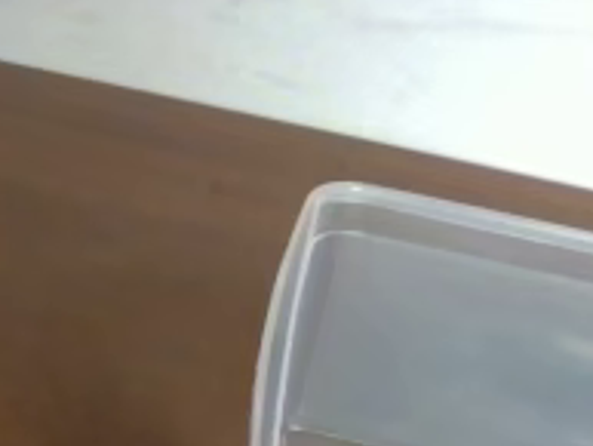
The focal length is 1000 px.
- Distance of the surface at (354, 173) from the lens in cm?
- 59.6 cm
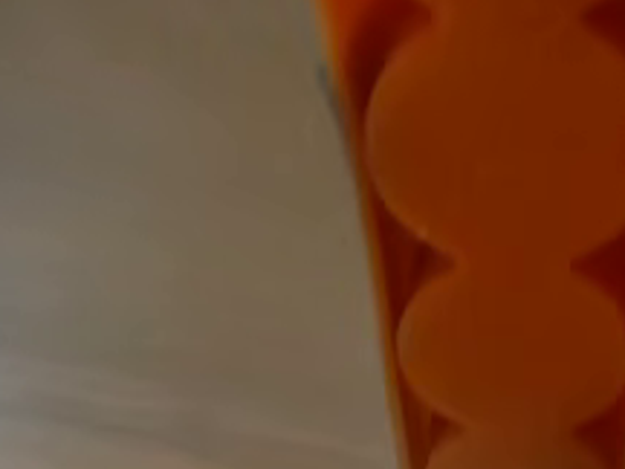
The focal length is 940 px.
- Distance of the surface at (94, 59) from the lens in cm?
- 23.7 cm
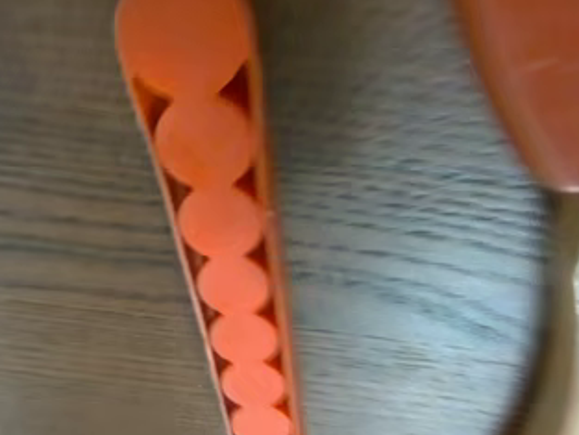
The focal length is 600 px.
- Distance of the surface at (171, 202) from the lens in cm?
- 9.5 cm
